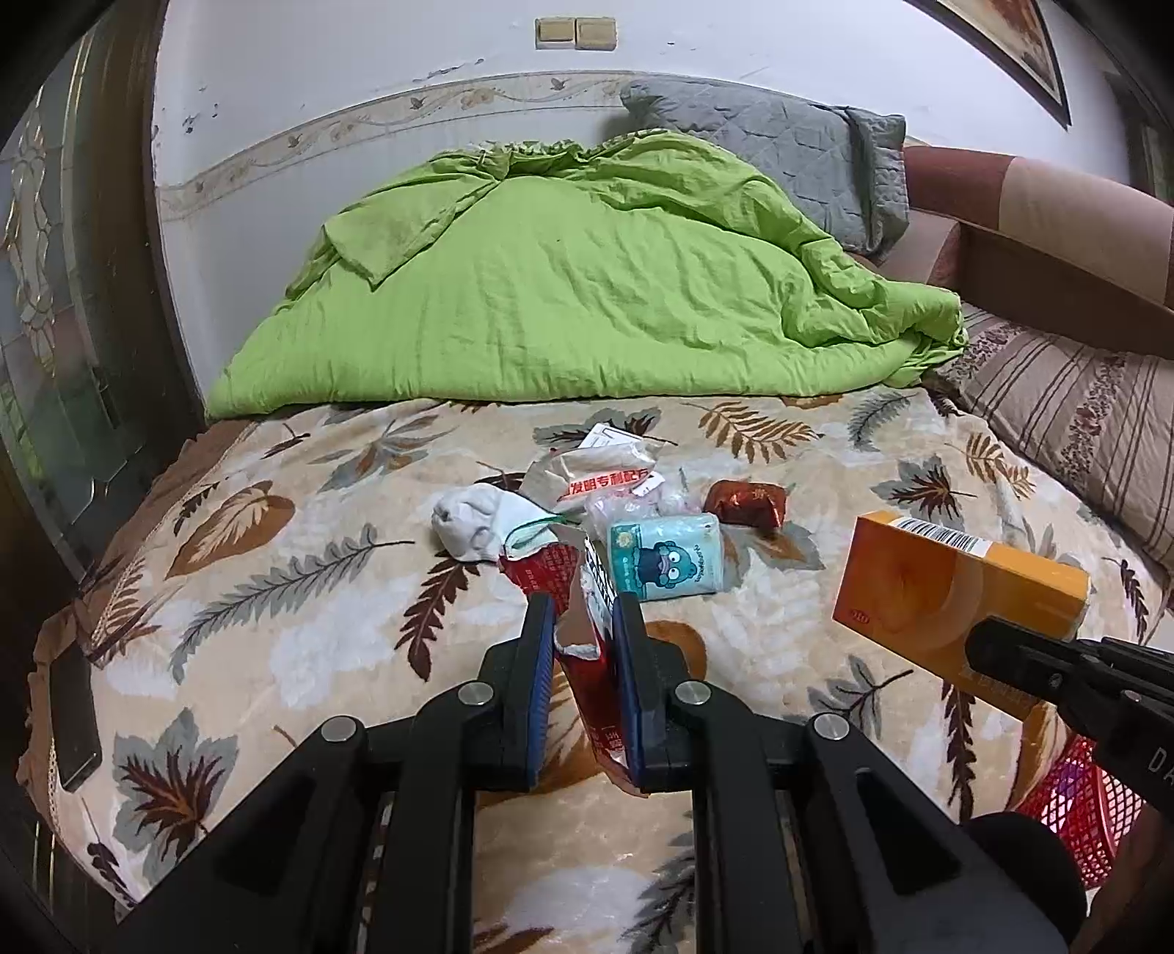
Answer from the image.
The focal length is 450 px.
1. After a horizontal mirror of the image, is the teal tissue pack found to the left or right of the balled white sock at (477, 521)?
left
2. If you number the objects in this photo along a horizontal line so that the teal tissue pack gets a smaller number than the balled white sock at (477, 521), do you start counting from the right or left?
right
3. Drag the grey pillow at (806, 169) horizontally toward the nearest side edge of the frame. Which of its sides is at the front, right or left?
right
